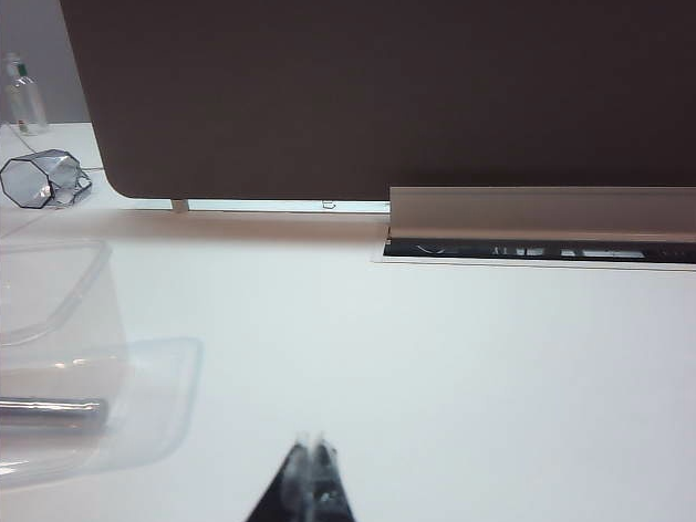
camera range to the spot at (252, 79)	24.6 inches
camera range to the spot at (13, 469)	12.6 inches
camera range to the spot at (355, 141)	25.1 inches
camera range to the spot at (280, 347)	16.8 inches
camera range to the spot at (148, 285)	21.4 inches
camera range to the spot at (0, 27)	49.5 inches
